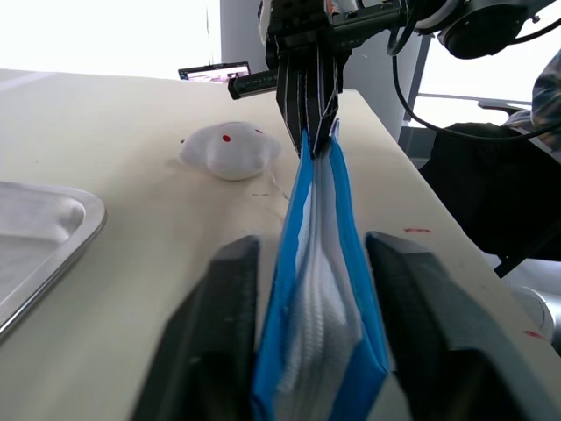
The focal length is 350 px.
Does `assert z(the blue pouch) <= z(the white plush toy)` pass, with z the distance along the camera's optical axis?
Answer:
yes
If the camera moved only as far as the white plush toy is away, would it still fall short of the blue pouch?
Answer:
no
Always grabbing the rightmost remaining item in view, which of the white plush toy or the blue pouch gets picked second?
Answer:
the white plush toy
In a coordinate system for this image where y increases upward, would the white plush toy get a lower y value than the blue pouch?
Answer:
no
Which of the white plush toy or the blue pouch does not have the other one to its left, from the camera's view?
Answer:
the white plush toy
